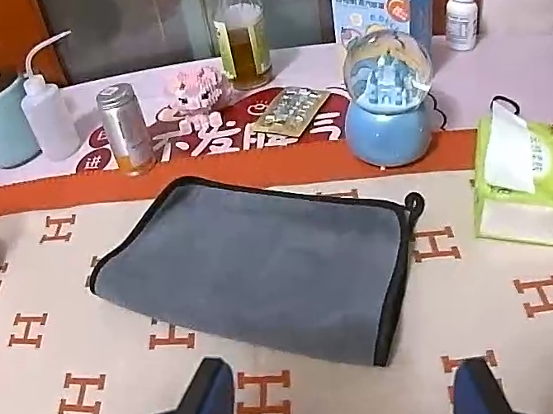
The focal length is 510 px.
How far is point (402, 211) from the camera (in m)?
0.500
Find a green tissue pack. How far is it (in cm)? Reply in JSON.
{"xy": [527, 200], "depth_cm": 45.7}
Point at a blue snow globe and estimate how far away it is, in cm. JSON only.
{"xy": [389, 70], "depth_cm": 52.4}
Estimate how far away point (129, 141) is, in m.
0.579
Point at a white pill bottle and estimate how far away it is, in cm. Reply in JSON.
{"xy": [462, 11], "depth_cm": 73.1}
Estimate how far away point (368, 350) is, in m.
0.406
